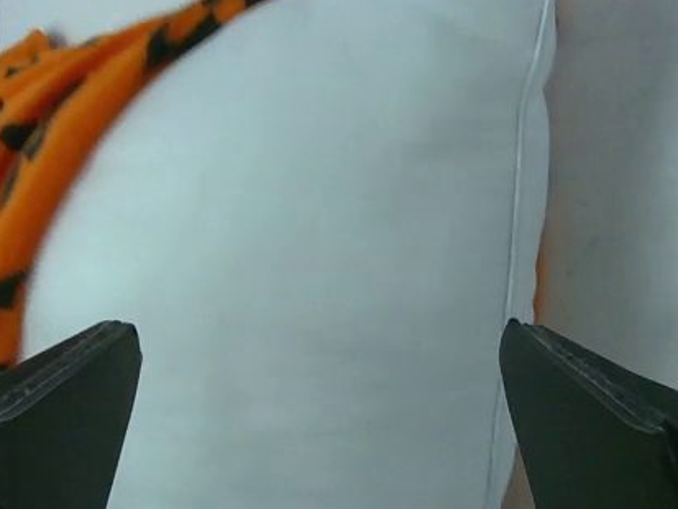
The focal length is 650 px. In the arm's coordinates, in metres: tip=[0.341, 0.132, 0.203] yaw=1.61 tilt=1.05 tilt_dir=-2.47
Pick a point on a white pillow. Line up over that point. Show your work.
White pillow: pixel (307, 214)
Where the gripper would land: (628, 259)
Offset right in the image ≈ -0.068 m
Offset up in the image ≈ 0.022 m
Image right, in the arm's axes = (cos(yaw), sin(yaw)) = (cos(1.61), sin(1.61)) = (-0.039, 0.999)
Image up, in the arm's axes = (-sin(yaw), cos(yaw)) = (-0.999, -0.039)
Move = offset right × image right + offset up × image up = -0.068 × (-0.039, 0.999) + 0.022 × (-0.999, -0.039) = (-0.019, -0.069) m
New position = tip + move = (0.341, 0.132) + (-0.019, -0.069) = (0.322, 0.063) m
Distance to move = √((-0.019)² + (-0.069)²) = 0.072 m
Lined up before moving (within 0.02 m)? 0.072 ≥ 0.02, so no
